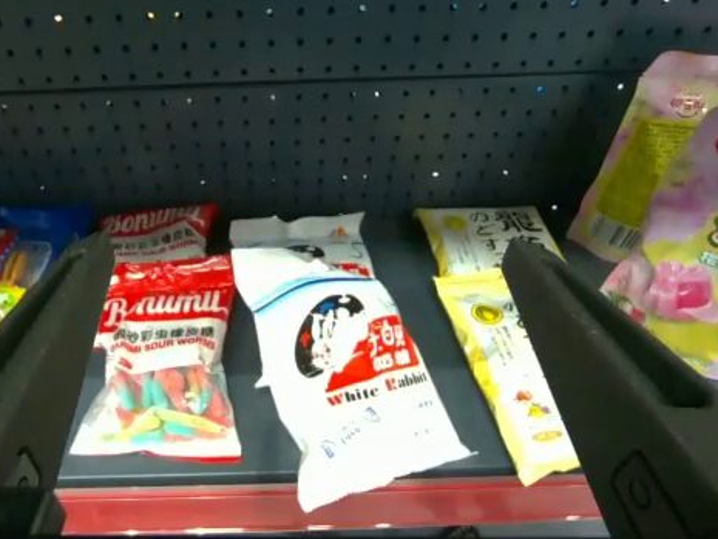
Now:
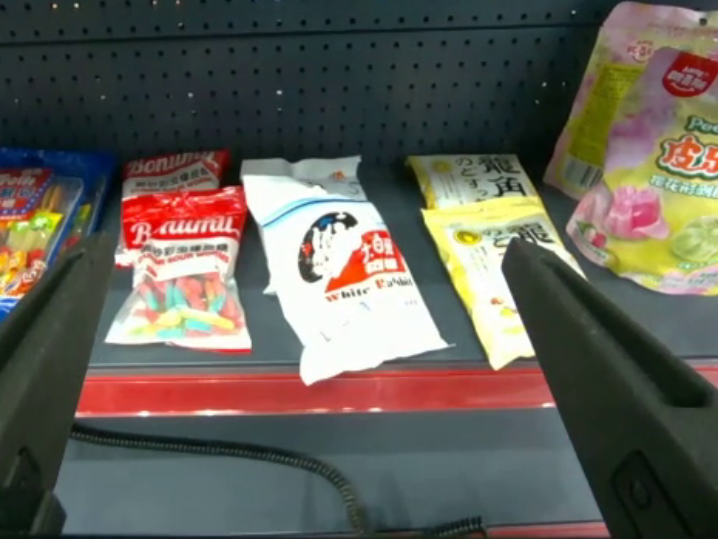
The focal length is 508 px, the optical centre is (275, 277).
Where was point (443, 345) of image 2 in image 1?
[464, 453]
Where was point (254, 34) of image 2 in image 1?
[244, 83]
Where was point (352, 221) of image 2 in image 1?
[357, 306]
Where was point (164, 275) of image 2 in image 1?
[140, 367]
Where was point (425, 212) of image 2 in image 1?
[438, 280]
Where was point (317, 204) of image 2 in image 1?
[317, 285]
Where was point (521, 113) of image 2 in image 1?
[543, 164]
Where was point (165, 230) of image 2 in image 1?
[143, 309]
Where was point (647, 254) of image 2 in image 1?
[694, 337]
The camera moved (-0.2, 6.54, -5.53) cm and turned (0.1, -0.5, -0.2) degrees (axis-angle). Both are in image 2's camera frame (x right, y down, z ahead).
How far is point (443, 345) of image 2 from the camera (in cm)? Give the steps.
Match in image 1: (464, 453)
Lens distortion: small
With the camera's turn undone = (464, 453) rotated by (-0.1, 0.5, 0.2) degrees = (469, 455)
Disparity in y = 455 − 345 = 110 px
Pixels from centre = 455 − 277 = 178 px
Depth = (focal length × move down − pixels from centre × move ahead) ÷ disparity = (508 × 6.54 − 178 × (-5.53)) ÷ 110 = (3322.32 − (-984.34)) ÷ 110 = 4306.66 ÷ 110 = 39.2 cm
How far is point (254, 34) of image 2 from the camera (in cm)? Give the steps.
Match in image 1: (244, 83)
Lens distortion: small
With the camera's turn undone = (244, 83) rotated by (-0.1, 0.5, 0.2) degrees = (249, 84)
Disparity in y = 84 − 34 = 50 px
Pixels from centre = 84 − 277 = -193 px
Depth = (focal length × move down − pixels from centre × move ahead) ÷ disparity = (508 × 6.54 − (-193) × (-5.53)) ÷ 50 = (3322.32 − 1067.29) ÷ 50 = 2255.03 ÷ 50 = 45.1 cm
